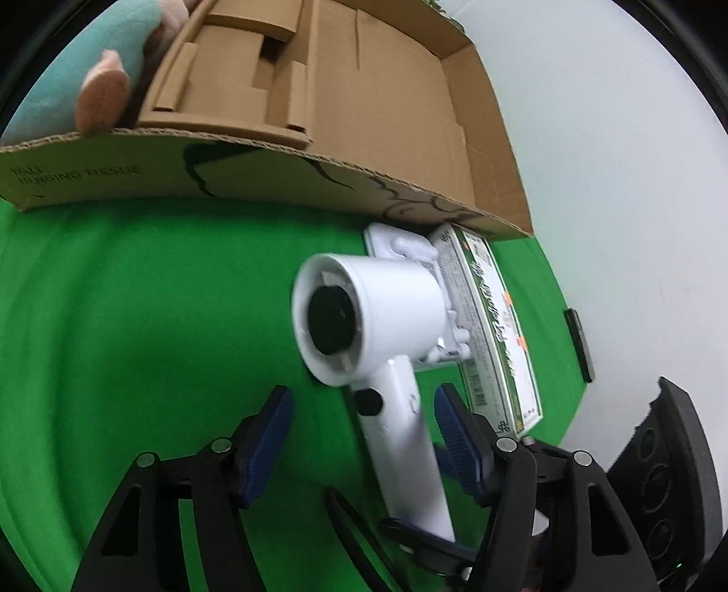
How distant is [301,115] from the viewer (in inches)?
4.26

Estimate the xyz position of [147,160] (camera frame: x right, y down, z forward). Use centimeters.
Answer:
(-9.5, -6.6, 8.0)

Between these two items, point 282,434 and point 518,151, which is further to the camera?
point 518,151

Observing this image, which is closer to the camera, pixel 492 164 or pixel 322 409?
pixel 322 409

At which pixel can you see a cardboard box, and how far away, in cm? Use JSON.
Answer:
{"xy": [319, 182], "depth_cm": 14.1}

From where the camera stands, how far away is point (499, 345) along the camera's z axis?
0.602ft

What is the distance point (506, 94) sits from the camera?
56.6 cm

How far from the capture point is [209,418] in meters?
0.105

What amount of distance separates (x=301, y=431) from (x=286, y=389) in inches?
1.35

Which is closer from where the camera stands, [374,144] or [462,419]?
[462,419]

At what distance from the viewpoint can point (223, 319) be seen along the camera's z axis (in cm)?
12.4

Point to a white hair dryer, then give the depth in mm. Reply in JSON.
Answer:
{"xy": [378, 337], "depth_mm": 113}

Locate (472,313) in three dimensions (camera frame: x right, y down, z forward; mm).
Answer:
(78, 0, 196)

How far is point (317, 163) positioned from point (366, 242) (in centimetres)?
8.1

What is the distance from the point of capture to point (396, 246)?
0.190 metres

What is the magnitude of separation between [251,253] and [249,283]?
0.72 inches

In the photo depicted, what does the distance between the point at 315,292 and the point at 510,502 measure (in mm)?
115

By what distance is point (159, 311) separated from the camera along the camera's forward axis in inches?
4.18

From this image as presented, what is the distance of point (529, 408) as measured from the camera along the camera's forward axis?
0.181 m
